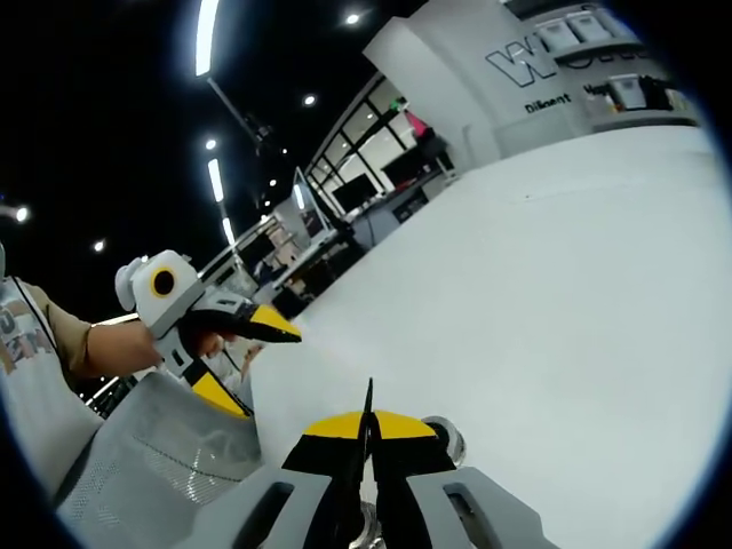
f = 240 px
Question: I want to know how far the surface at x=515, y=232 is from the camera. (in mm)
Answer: approximately 303 mm

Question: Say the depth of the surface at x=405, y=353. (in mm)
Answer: approximately 246 mm

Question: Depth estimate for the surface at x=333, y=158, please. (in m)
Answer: approximately 4.066 m

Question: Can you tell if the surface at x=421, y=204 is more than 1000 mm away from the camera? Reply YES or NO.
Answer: YES

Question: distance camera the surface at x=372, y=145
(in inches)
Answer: approximately 133.6 in

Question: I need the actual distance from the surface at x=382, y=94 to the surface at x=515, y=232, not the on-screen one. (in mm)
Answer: approximately 3493 mm

